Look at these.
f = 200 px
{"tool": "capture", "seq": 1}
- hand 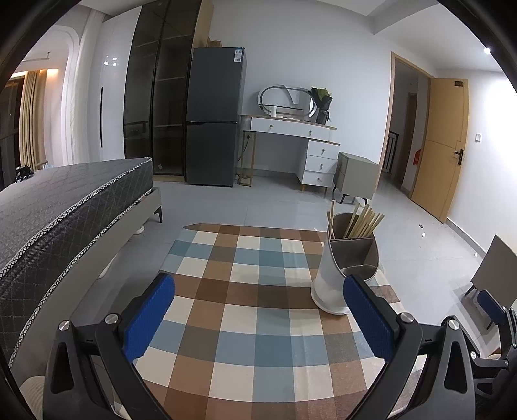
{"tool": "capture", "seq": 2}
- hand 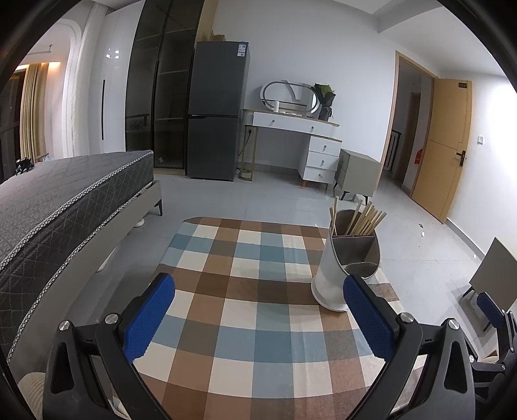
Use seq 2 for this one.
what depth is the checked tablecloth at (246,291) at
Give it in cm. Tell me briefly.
About 39.3 centimeters.
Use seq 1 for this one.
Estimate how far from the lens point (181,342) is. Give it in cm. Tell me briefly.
It's about 27.6 centimeters away.
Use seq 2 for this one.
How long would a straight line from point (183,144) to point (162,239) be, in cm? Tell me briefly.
About 120.3 centimeters.
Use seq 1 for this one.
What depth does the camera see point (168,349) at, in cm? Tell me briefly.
Estimated at 25.7 centimeters.
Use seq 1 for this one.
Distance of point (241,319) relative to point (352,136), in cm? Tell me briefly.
The distance is about 245.5 centimeters.
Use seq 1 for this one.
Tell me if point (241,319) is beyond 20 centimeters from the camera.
yes
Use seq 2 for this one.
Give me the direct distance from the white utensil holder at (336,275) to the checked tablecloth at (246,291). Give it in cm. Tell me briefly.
Roughly 18.4 centimeters.
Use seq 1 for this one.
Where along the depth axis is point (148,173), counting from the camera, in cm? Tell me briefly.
It's 103.8 centimeters away.
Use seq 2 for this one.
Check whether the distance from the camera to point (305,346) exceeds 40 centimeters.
no
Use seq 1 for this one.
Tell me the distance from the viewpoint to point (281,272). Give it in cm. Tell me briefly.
Depth: 46.6 centimeters.
